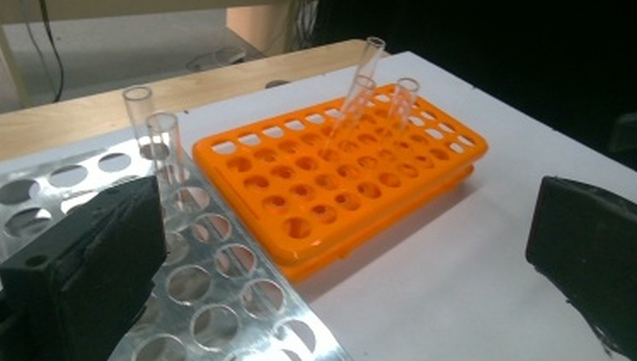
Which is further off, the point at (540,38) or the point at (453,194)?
the point at (540,38)

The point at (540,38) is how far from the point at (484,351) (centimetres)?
approx. 101.8 cm

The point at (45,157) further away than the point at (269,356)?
yes

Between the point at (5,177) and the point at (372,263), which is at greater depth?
the point at (372,263)

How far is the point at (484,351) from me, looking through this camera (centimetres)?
approx. 24.5 cm

